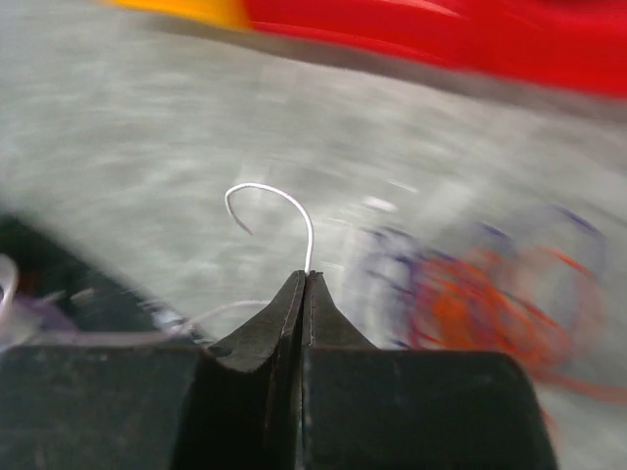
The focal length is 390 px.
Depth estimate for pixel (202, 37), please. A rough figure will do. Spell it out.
two hundred fifty-five millimetres
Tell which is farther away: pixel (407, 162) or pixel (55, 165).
pixel (55, 165)
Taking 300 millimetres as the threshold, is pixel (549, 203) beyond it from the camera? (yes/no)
no
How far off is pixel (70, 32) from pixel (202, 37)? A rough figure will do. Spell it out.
one hundred fifty-two millimetres
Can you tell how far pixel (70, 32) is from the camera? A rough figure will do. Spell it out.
three hundred twenty millimetres
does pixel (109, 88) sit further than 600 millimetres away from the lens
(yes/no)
no
